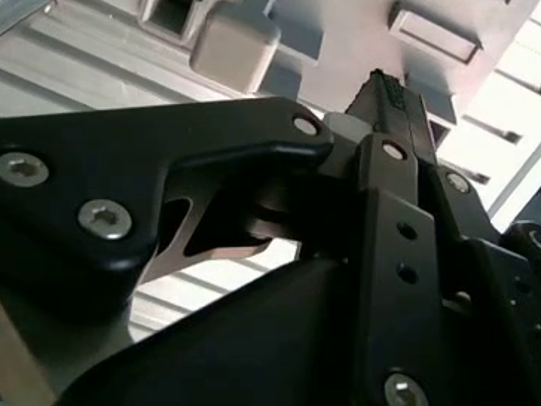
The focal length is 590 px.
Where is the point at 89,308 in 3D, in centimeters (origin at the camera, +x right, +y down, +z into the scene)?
(-2.2, 1.3, 7.9)

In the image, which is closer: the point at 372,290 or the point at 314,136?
the point at 372,290

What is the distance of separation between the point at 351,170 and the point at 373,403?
61mm

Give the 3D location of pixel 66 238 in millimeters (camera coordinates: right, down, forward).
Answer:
(-24, 4, 75)

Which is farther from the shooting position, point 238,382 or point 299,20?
point 299,20

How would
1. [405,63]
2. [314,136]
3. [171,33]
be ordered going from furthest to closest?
1. [405,63]
2. [171,33]
3. [314,136]

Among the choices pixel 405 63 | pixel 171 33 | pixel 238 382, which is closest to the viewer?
pixel 238 382

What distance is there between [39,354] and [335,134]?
7.6cm

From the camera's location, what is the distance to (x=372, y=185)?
0.11 m

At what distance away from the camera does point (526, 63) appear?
0.36 meters

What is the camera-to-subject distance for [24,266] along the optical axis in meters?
0.08

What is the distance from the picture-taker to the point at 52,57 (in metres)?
0.41

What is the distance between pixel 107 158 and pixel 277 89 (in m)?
0.28

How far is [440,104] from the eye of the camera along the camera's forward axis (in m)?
0.36

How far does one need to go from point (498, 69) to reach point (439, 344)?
1.080 ft

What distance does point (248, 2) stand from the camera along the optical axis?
238mm

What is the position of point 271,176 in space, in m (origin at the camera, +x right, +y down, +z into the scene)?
(0.000, -0.005, 0.111)

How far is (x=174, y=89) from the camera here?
40.8 centimetres

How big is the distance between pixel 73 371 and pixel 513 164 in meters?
0.39

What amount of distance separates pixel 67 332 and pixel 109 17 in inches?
13.46

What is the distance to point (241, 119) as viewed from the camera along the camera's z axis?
110 millimetres

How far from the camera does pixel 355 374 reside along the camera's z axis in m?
0.07

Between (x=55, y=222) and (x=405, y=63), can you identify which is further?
(x=405, y=63)
